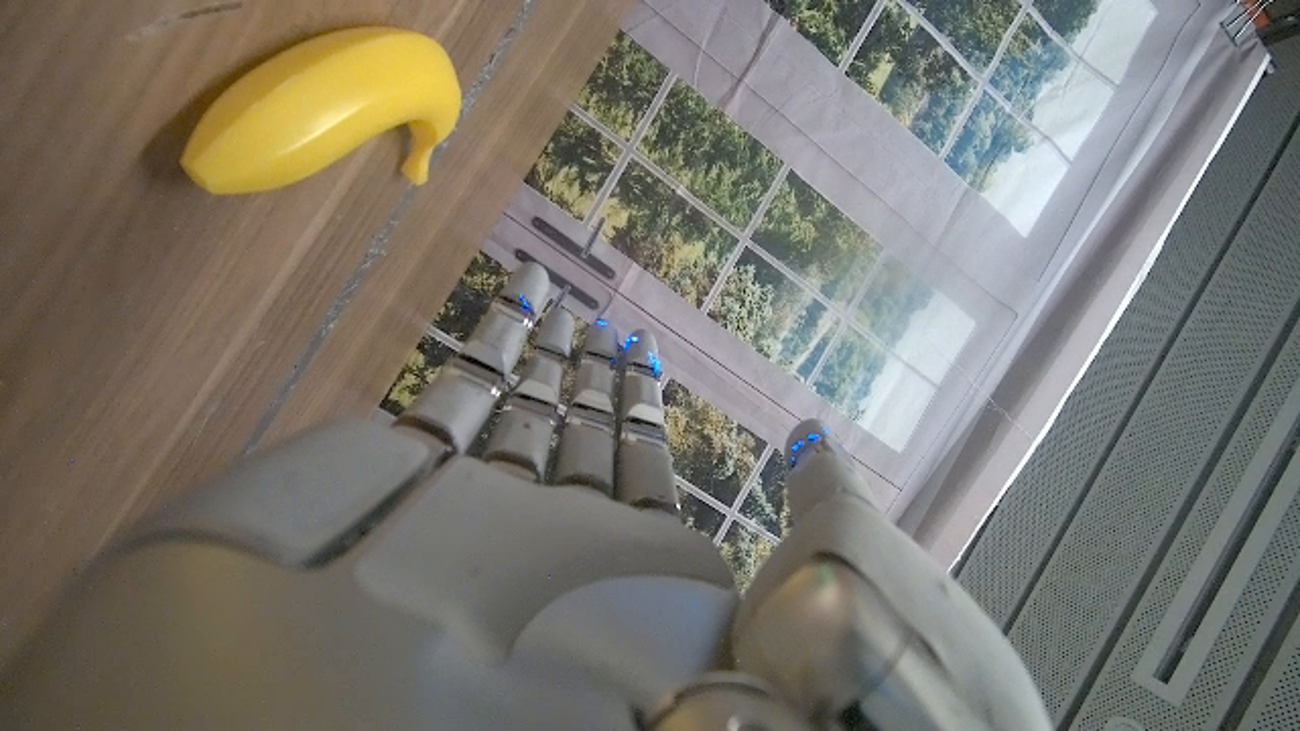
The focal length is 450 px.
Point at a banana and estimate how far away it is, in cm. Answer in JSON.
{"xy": [326, 106], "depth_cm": 17.5}
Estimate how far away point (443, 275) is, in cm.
52.2
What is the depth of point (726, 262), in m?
0.664
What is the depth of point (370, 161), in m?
0.270
